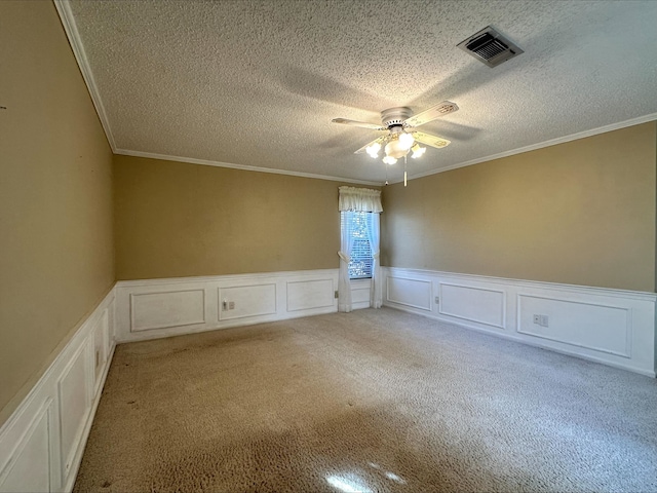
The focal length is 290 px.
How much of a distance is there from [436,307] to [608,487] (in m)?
3.27

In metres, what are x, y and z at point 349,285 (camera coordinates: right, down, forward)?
(0.39, 0.71, 5.38)

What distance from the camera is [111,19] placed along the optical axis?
1.51 meters

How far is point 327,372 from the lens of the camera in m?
2.86

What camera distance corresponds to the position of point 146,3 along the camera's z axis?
1.42 metres

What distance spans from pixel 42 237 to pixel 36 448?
809 millimetres

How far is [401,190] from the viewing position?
17.8ft

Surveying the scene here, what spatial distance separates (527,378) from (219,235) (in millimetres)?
4063

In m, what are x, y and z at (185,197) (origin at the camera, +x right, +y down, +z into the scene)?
(-1.99, -0.68, 4.04)

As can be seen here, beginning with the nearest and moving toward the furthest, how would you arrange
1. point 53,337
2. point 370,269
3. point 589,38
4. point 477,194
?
point 53,337
point 589,38
point 477,194
point 370,269

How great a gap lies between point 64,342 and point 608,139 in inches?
187

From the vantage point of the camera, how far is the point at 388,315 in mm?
4996

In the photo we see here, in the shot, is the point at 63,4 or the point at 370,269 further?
the point at 370,269

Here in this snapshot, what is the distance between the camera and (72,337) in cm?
157

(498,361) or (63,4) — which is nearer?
(63,4)

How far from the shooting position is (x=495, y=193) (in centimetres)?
397

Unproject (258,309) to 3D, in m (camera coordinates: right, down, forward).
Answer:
(-1.11, 0.99, 4.57)

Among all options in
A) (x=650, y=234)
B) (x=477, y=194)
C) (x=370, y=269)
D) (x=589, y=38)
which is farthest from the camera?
(x=370, y=269)

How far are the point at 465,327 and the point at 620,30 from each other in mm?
3649

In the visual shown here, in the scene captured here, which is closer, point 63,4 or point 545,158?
point 63,4

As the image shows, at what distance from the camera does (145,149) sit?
3.62 metres

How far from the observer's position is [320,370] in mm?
2902

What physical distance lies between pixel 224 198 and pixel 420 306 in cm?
367
